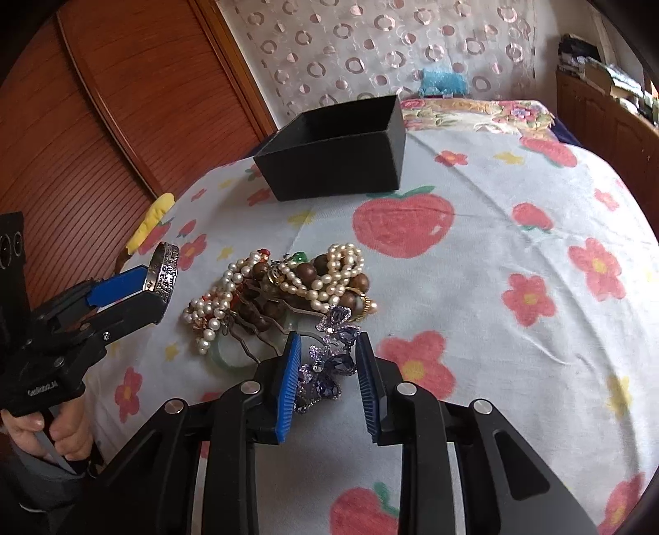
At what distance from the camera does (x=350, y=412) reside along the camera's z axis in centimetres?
11.1

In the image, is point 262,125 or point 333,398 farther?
point 262,125

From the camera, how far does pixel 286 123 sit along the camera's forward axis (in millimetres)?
2041

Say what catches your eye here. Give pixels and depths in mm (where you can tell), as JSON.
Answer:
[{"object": "pale green jade bangle", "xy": [225, 358]}, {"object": "white sheet", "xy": [515, 205], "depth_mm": 151}, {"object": "metal hairpin", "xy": [243, 342], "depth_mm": 155}, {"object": "purple rhinestone hair ornament", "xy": [325, 366], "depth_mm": 118}]

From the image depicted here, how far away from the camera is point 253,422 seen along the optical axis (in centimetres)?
6.5

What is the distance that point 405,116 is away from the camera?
97.6 centimetres

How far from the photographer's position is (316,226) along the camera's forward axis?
20.7 cm

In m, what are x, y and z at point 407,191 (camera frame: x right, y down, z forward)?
(0.067, -0.072, 0.199)

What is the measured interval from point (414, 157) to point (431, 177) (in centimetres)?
4.4

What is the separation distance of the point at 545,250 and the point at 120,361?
0.384 meters

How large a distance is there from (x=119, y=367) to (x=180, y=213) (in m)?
0.262

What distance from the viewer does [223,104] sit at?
94.4 centimetres

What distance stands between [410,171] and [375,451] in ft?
0.733

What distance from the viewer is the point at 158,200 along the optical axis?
55.9 cm

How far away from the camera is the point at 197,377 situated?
0.151 meters

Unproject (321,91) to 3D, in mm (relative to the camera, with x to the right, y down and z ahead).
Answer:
(-53, -1545, 1696)

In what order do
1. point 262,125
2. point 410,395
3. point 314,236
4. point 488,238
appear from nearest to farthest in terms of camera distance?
point 410,395 → point 488,238 → point 314,236 → point 262,125

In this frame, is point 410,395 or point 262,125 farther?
point 262,125
